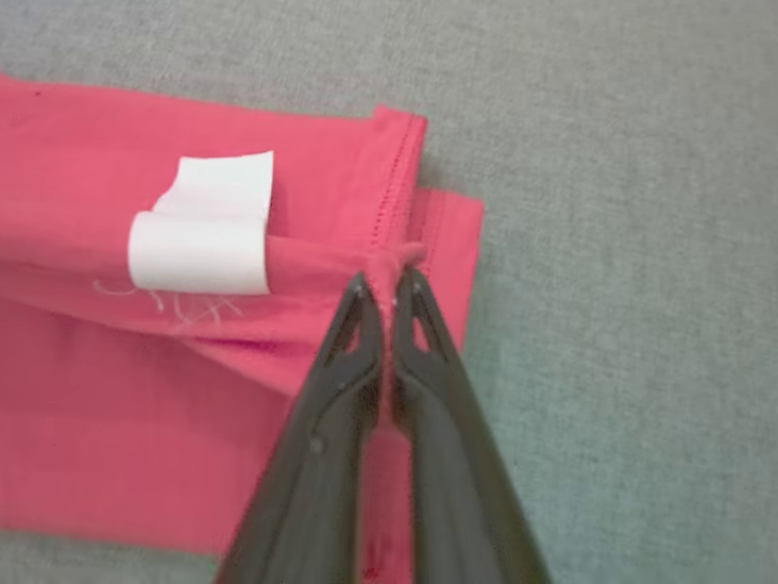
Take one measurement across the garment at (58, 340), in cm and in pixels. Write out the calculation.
True size ≈ 12.8 cm
Edge pixels: (33, 529), (93, 87)
Size in the image = √((93 − 33)² + (529 − 87)²) = 446 px
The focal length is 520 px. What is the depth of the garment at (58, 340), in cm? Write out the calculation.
Depth = focal length × true size / size in the image = 520 × 12.8 / 446 = 14.9 cm
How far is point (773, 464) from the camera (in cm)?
15.5
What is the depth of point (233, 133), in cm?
15.7
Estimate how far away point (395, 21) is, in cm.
20.7
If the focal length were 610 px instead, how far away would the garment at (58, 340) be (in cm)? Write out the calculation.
Depth = focal length × true size / size in the image = 610 × 12.8 / 446 = 17.5 cm
